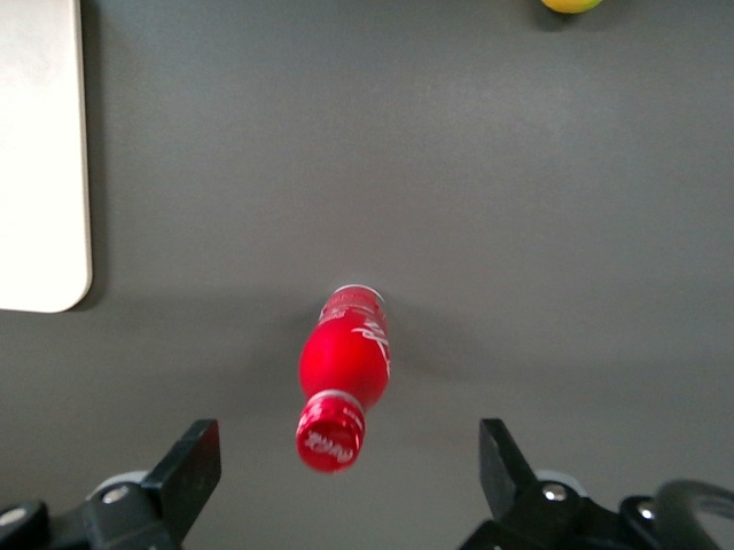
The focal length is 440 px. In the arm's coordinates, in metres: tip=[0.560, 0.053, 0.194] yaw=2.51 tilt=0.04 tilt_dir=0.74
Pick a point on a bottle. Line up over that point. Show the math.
Bottle: pixel (345, 358)
Going straight down, the gripper lands at: (348, 397)
Error right in the image: about -0.004 m
Error up in the image: about 0.005 m
Image right, in the arm's axes = (cos(yaw), sin(yaw)) = (cos(2.51), sin(2.51)) = (-0.807, 0.590)
Image up, in the arm's axes = (-sin(yaw), cos(yaw)) = (-0.590, -0.807)
Move = error right * image right + error up * image up = -0.004 * (-0.807, 0.590) + 0.005 * (-0.590, -0.807) = (0.000, -0.006) m
Goal = tip + move = (0.560, 0.053) + (0.000, -0.006) = (0.560, 0.047) m
Length of the move = sqrt(0.000^2 + (-0.006)^2) = 0.006 m
Lined up already (within 0.02 m)? 0.006 < 0.02, so yes
